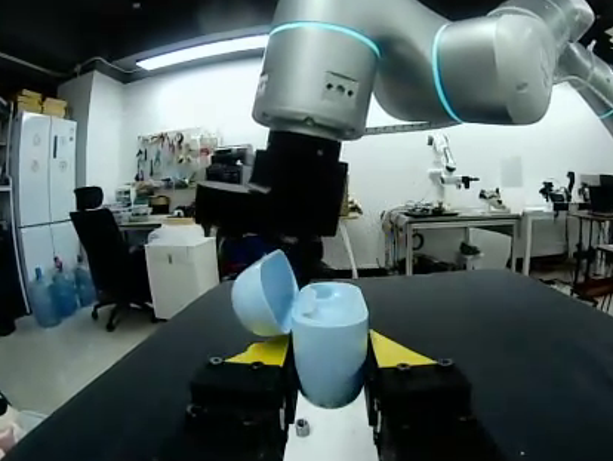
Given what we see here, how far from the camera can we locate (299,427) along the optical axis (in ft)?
0.68

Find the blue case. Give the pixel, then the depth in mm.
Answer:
(317,340), 96 mm

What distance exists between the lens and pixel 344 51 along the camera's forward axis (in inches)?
7.87

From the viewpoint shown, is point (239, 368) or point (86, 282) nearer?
point (239, 368)

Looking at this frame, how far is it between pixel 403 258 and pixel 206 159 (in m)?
2.22

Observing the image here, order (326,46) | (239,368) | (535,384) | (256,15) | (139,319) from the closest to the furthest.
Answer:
1. (239,368)
2. (326,46)
3. (535,384)
4. (139,319)
5. (256,15)

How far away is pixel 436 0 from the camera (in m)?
2.37

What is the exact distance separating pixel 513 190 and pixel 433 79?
2.69 metres

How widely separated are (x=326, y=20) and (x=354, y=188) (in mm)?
2916

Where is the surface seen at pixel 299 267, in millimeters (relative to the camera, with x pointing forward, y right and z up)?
(238, -5, -28)

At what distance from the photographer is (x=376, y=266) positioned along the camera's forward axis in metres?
3.13

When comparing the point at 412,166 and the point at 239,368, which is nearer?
the point at 239,368

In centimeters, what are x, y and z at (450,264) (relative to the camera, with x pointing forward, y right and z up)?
(273.2, 136.0, -33.6)

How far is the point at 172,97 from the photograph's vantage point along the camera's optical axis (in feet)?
10.57

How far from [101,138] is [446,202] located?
3821 mm

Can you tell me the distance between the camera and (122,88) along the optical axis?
325.1 cm

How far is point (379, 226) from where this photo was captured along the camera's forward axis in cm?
306.9

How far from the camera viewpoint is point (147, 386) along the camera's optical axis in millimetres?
279
